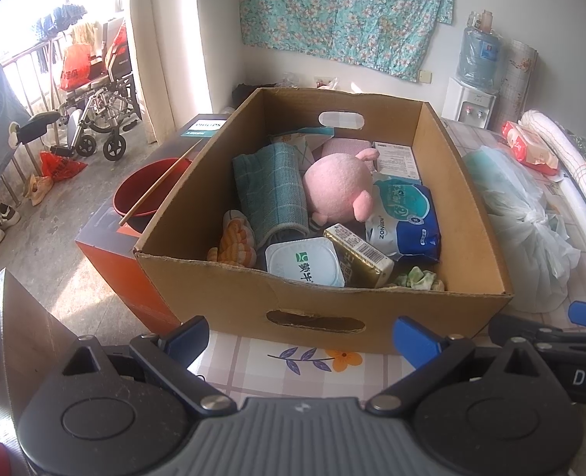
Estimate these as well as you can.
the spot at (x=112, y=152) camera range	1.57 meters.
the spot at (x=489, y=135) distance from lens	0.62 meters.
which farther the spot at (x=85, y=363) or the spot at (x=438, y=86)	The spot at (x=438, y=86).
